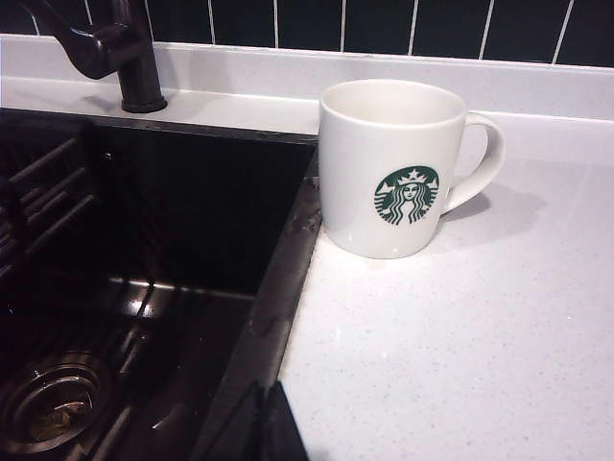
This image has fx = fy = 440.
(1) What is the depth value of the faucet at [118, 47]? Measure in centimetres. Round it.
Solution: Estimated at 43 centimetres.
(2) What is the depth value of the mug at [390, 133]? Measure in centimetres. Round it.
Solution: Estimated at 23 centimetres.
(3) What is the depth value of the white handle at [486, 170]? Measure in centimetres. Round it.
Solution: Estimated at 30 centimetres.
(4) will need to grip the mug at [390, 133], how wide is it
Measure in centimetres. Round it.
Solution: Roughly 12 centimetres.
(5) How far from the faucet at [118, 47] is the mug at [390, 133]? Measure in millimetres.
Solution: Approximately 330 millimetres.
